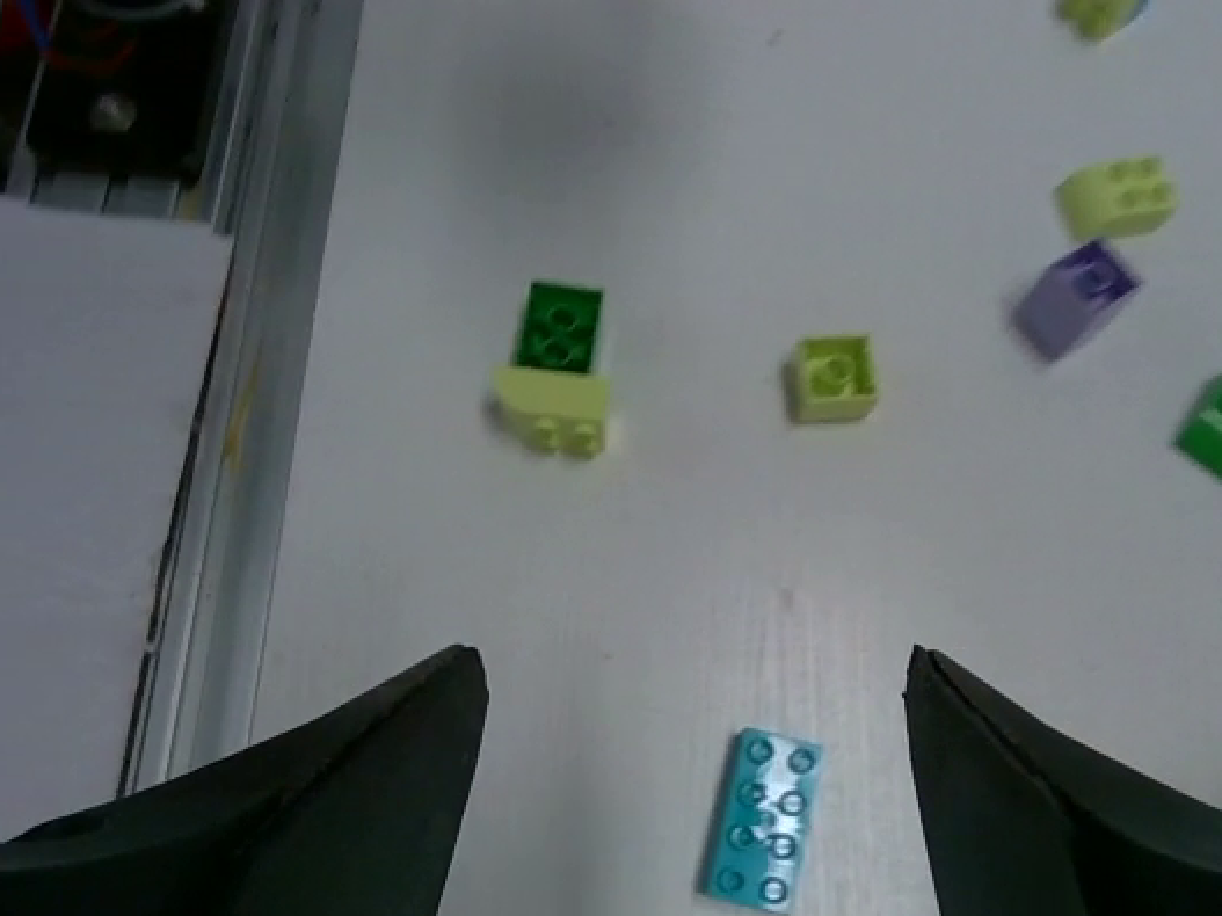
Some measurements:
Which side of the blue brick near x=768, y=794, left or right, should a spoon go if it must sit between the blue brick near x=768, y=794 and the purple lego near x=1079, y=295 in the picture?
right
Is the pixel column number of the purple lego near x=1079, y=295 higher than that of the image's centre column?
yes
